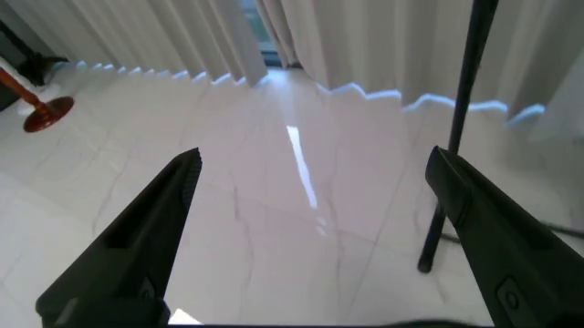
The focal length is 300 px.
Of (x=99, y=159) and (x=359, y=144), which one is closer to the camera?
(x=359, y=144)

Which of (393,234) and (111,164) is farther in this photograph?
(111,164)

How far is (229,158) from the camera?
1446 mm

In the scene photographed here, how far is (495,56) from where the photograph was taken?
1103 millimetres

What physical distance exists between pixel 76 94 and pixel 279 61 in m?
1.603

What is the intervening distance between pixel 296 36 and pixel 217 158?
0.731 metres

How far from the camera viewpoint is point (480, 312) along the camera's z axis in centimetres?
82.2

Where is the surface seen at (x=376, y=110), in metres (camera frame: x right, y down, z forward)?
(0.409, -0.262, 1.411)

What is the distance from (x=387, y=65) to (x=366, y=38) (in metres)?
0.163

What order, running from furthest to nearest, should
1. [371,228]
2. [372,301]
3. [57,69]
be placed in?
1. [57,69]
2. [371,228]
3. [372,301]

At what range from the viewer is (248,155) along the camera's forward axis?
1424 mm

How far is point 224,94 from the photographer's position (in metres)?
1.787

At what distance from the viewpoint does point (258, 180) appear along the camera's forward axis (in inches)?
51.72

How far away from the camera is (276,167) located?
1.339 meters

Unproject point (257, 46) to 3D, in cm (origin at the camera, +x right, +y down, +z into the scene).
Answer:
(-18.4, -67.3, 167.4)

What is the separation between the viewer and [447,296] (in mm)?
870

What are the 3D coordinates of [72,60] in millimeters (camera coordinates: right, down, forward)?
(-1877, -910, 2526)

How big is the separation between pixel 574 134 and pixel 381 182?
588 mm

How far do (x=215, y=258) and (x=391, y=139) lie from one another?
87.2cm

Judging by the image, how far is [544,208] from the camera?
37.79 inches

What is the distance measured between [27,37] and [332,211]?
9.707 feet

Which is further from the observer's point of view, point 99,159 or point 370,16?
point 99,159

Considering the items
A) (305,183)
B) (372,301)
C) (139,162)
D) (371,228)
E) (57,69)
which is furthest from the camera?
(57,69)
